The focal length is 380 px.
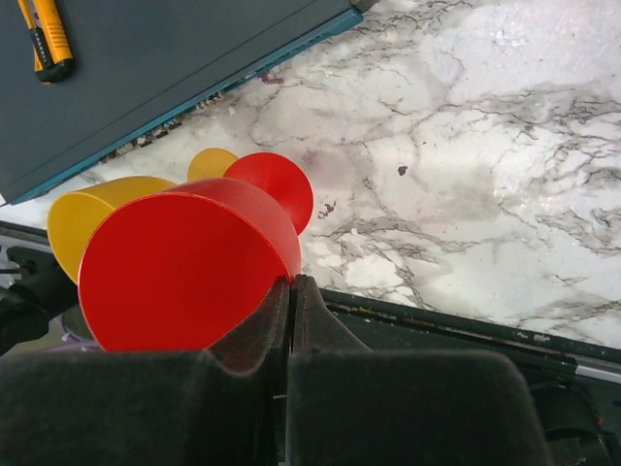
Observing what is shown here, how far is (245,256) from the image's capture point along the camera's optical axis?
0.185 m

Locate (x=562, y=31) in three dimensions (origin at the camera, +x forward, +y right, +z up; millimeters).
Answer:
(273, 181, 148)

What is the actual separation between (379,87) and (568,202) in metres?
0.185

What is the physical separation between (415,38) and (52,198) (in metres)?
0.463

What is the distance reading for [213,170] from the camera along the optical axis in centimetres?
39.5

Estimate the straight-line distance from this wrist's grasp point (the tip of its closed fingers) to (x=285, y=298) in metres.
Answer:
0.033

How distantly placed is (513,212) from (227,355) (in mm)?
324

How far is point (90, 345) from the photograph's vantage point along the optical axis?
22.39 inches

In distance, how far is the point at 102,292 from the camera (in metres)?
0.150

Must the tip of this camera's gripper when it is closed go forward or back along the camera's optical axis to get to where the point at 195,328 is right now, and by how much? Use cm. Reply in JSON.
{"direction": "forward", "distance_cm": 2.5}

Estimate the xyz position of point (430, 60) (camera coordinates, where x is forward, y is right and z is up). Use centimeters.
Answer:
(30.4, 9.4, 14.1)

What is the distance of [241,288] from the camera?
185 mm

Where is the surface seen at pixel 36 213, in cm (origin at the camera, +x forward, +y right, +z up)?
(49.7, -36.6, 3.0)

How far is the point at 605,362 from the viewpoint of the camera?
1.191 ft

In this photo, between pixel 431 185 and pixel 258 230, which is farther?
pixel 431 185

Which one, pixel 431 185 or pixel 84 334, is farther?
pixel 84 334

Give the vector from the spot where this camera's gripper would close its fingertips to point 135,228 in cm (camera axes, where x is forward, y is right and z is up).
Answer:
(0.4, -6.6, 2.2)

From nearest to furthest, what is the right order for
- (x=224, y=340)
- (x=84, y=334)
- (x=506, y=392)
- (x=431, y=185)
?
(x=506, y=392) → (x=224, y=340) → (x=431, y=185) → (x=84, y=334)

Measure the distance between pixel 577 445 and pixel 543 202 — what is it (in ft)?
0.626

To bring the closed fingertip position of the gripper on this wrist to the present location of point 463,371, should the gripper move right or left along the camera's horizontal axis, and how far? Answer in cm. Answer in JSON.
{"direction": "right", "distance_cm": 1.8}

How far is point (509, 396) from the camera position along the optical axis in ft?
0.101

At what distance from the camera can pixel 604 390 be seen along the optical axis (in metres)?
0.365

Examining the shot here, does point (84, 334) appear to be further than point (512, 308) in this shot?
Yes

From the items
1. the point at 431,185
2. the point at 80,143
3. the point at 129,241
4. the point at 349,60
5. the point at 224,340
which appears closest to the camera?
the point at 224,340

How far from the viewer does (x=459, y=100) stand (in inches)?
12.18

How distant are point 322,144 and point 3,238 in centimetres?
48.4

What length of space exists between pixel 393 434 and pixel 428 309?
1.257 ft
